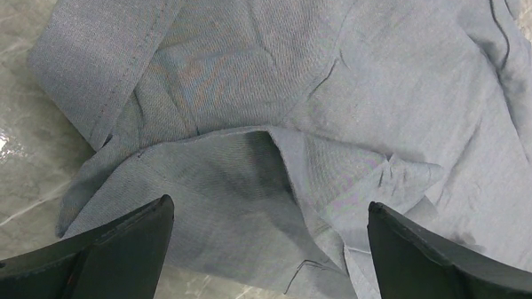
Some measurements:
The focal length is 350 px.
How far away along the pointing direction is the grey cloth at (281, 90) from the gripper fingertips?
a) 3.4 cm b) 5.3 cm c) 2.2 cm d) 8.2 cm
d) 8.2 cm
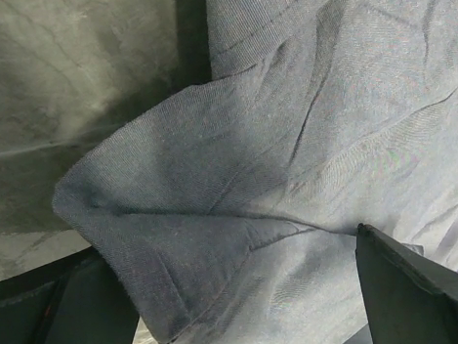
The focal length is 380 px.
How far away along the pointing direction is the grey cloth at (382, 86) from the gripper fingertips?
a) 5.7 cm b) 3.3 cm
a) 5.7 cm
